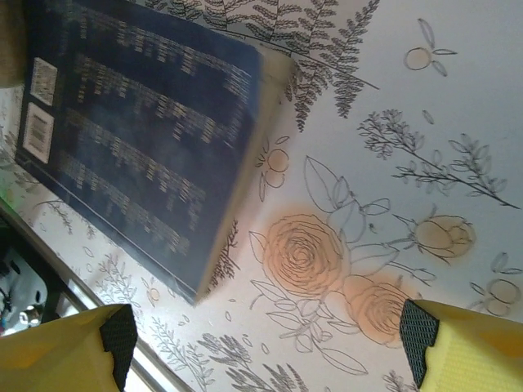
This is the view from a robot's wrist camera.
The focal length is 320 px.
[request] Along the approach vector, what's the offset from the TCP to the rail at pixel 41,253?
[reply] 137 mm
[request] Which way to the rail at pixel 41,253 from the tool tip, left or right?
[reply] left
